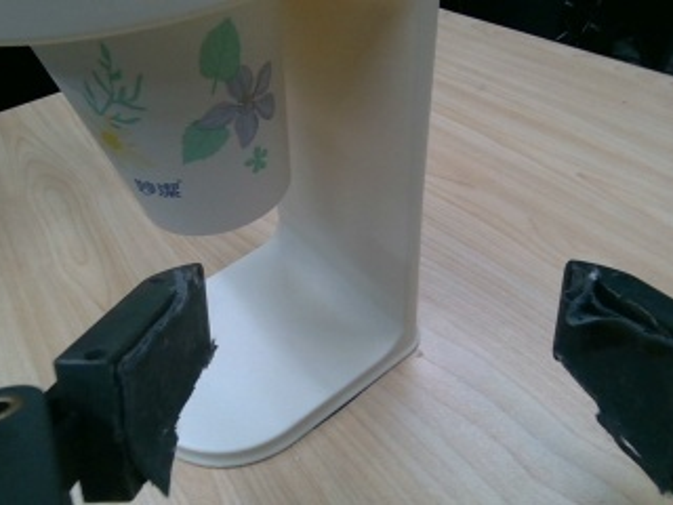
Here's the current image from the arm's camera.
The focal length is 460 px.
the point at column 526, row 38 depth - 46 cm
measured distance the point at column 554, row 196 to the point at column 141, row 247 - 27 cm
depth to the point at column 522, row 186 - 30 cm
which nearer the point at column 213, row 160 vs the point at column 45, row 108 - the point at column 213, row 160
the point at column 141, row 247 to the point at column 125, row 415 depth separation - 23 cm
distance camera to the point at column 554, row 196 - 29 cm
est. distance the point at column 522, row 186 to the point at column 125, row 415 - 29 cm
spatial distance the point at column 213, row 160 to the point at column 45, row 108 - 41 cm
